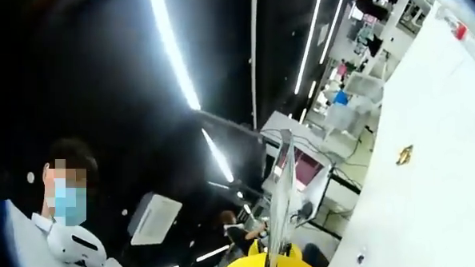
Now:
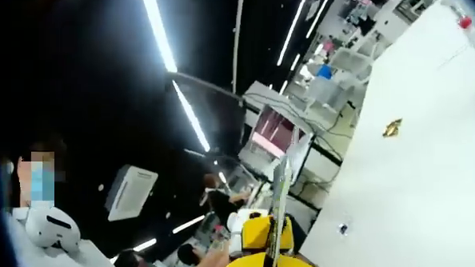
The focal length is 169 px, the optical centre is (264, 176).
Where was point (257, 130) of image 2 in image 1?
[278, 164]
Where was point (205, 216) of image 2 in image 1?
[229, 246]
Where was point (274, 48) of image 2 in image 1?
[290, 77]
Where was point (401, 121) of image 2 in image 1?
[412, 148]
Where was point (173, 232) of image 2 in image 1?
[196, 260]
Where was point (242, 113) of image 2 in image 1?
[263, 149]
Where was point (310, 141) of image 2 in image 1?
[329, 173]
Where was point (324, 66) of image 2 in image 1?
[339, 92]
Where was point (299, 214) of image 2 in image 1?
[324, 244]
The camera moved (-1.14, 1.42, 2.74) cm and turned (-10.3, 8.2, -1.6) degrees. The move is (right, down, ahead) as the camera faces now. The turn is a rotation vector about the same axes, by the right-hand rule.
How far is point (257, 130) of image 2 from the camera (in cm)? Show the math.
In image 1: (278, 164)
Lens distortion: small
Corrected for the turn = (278, 164) rotated by (10.3, -8.2, 1.6) degrees = (255, 133)
Disparity in y = 133 - 130 = 3 px, too small to triangulate
Estimated depth ≈ 86.0 cm
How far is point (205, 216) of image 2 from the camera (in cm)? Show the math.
In image 1: (229, 246)
Lens distortion: too large to triangulate
Estimated depth ≈ 467.6 cm
